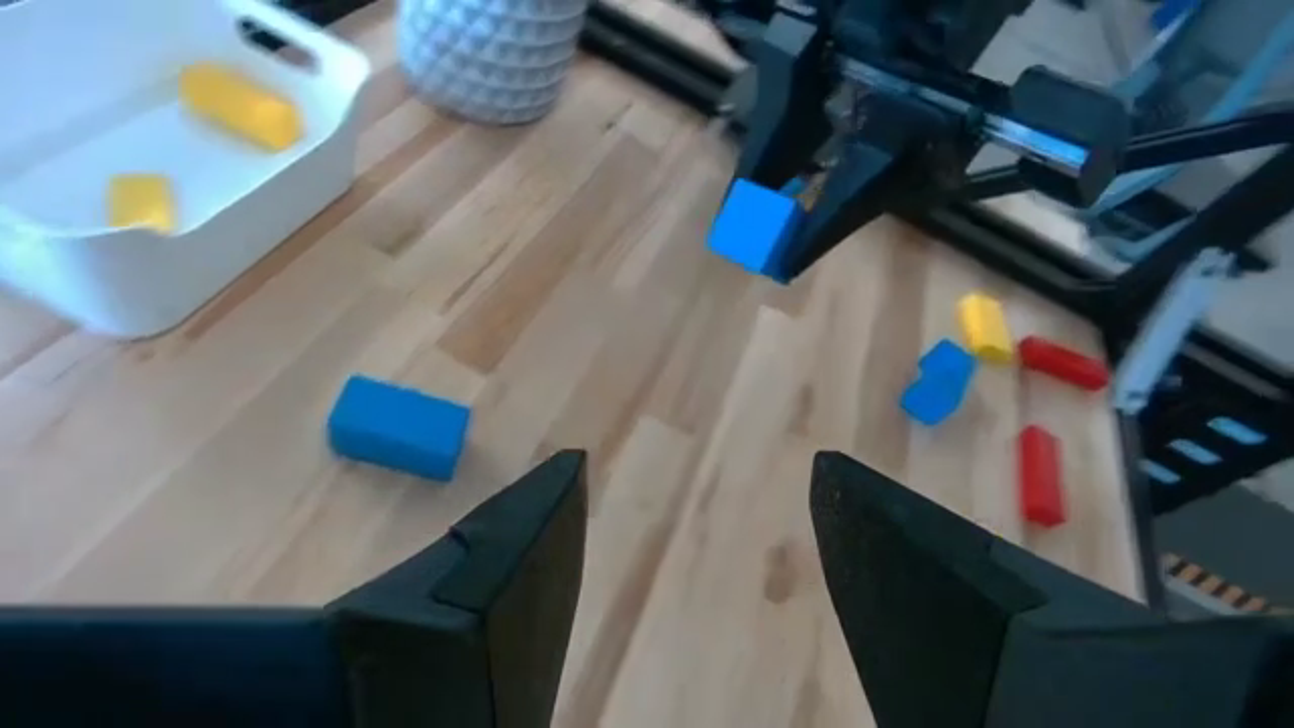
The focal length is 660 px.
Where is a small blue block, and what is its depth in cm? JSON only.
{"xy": [397, 427], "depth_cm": 31.2}
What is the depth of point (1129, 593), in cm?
44.5
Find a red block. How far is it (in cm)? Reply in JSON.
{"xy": [1054, 360], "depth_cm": 55.9}
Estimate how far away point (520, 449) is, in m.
0.36
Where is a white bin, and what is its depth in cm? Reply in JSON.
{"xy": [96, 53], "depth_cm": 36.6}
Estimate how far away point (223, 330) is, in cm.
34.5
